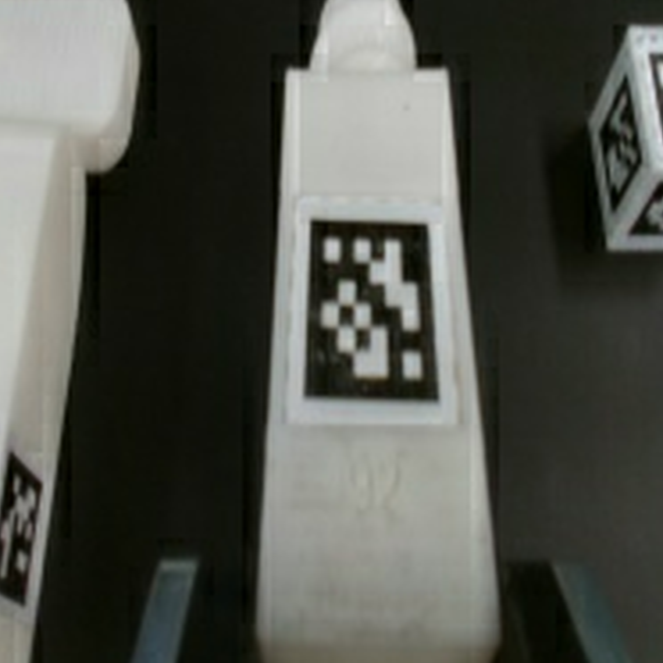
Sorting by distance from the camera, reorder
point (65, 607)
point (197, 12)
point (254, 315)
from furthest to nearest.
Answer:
point (197, 12) > point (254, 315) > point (65, 607)

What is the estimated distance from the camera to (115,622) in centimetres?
16.5

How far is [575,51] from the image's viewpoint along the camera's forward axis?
212 mm

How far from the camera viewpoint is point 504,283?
19.1cm

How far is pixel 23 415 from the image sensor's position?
0.153 m

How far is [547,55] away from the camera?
0.694 feet

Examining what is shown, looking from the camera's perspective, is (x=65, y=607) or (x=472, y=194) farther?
(x=472, y=194)

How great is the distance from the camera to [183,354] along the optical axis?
0.183 metres

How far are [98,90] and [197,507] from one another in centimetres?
8.1

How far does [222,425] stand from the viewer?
17.8cm

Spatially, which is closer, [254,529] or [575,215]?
[254,529]

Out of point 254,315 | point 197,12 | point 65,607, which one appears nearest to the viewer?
point 65,607

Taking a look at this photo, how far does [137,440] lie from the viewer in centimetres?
17.6

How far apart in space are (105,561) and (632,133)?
0.179m

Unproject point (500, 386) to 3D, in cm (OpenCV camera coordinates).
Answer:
(5.5, 1.0, 18.3)

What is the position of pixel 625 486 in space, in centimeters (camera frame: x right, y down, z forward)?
(9.2, 2.7, 17.7)

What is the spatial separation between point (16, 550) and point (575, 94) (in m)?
0.201

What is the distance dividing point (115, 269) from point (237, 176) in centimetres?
4.4

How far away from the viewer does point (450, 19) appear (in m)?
0.215

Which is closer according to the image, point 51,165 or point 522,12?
point 51,165

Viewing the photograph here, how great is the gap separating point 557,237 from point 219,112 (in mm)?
122

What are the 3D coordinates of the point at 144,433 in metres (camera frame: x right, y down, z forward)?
(-0.058, 0.018, 0.177)

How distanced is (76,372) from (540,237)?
0.156 meters
